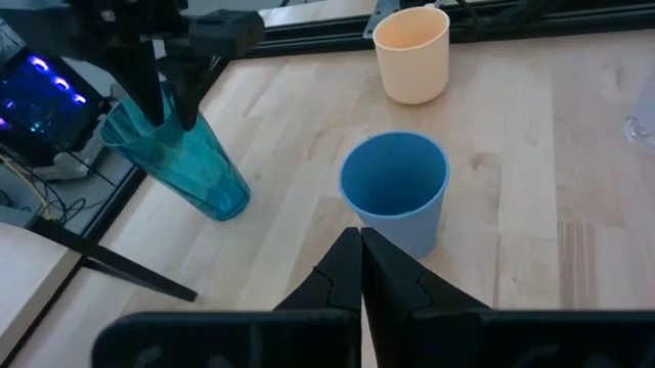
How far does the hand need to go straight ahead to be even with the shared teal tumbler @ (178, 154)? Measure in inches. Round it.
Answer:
8 in.
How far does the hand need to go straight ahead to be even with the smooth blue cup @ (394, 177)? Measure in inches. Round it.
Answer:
7 in.
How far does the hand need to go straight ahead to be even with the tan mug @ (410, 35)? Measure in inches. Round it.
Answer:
14 in.
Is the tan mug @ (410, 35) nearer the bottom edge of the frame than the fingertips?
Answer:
Nope.
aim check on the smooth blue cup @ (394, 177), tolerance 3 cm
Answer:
Nope.
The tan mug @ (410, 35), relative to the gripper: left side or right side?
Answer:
Right.
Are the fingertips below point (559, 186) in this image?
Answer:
Yep.
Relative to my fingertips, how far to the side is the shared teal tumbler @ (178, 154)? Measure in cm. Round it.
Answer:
Left by 15 cm.
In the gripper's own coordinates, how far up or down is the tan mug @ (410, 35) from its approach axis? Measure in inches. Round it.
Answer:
Up by 4 in.
